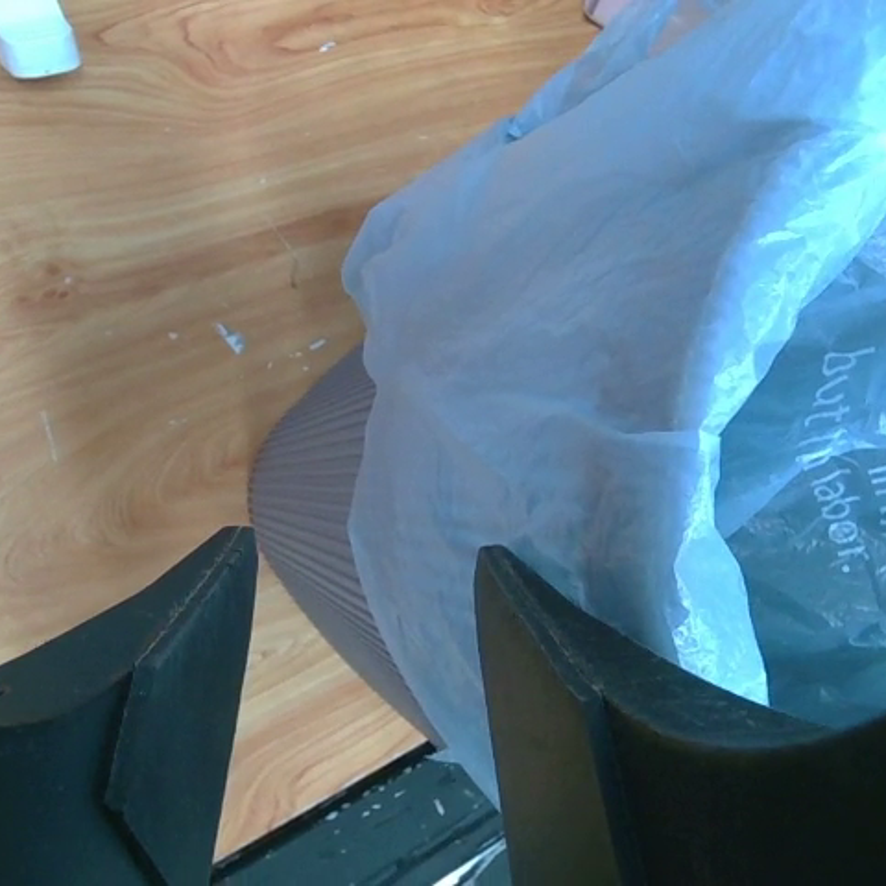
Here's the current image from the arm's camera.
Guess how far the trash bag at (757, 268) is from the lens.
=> ~11.4 cm
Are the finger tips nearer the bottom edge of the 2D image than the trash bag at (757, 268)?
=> Yes
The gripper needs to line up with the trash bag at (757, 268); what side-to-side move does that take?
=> Right: 5.7 cm
